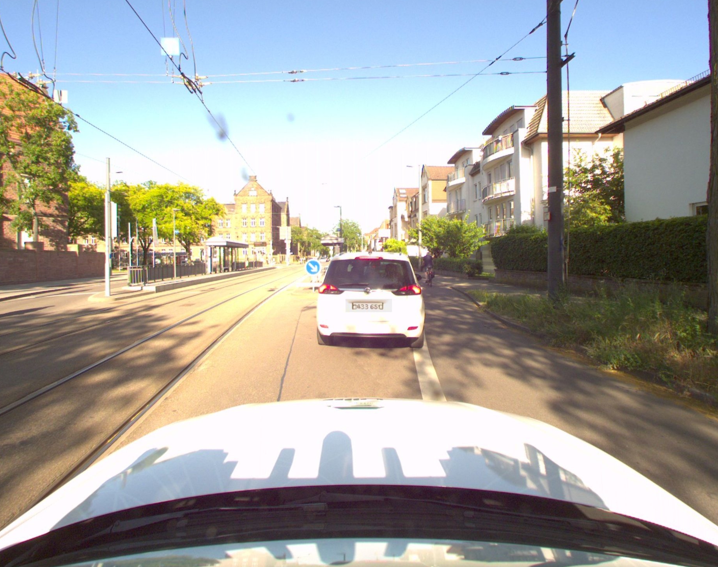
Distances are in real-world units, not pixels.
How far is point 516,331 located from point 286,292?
1082 cm

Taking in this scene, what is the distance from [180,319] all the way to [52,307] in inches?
245

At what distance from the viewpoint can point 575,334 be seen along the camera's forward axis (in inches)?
252

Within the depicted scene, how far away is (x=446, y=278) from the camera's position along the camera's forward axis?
987 inches

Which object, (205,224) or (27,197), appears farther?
(205,224)

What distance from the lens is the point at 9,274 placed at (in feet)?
72.0

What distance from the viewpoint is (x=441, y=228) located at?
3024cm

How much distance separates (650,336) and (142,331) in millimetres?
9106

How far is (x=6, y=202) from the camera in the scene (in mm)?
29655

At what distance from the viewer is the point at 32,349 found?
6.65m

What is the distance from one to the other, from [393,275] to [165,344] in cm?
430

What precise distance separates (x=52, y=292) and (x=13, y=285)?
19.9ft

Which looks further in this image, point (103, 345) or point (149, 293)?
point (149, 293)

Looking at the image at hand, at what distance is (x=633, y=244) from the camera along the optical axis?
10338 millimetres

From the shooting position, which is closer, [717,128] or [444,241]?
[717,128]

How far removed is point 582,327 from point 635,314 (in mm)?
749

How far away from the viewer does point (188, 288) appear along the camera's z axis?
1986 centimetres

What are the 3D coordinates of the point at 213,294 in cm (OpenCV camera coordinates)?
(-627, 44, 1615)

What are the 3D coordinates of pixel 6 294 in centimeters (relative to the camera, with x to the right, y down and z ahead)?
(-1591, 44, 1666)

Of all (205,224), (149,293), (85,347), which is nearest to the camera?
(85,347)

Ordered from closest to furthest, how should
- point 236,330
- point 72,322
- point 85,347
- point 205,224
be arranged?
point 85,347, point 236,330, point 72,322, point 205,224

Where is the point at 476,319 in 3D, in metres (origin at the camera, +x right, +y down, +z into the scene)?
(2.91, 0.85, 9.59)

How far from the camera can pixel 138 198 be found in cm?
5278
